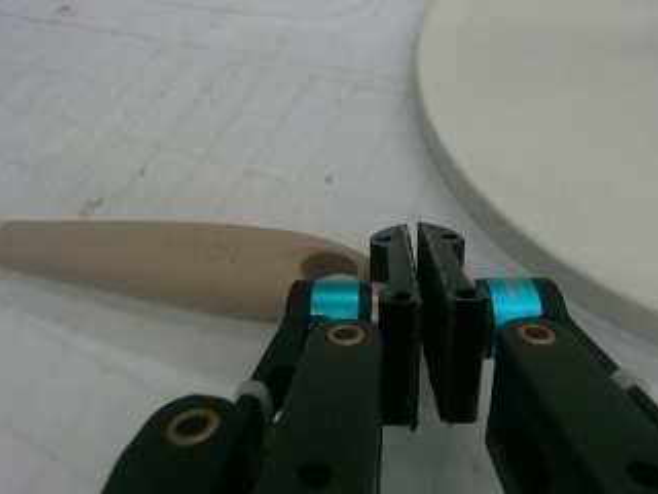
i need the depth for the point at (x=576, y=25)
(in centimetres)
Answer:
13.8 centimetres
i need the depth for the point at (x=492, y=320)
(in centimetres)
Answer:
7.5 centimetres
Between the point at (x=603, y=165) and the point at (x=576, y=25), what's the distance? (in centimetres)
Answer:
6.0 centimetres
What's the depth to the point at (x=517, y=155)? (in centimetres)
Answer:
11.7 centimetres
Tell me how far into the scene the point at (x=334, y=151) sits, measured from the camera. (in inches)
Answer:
5.8 inches
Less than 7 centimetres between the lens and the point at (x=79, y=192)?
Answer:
No
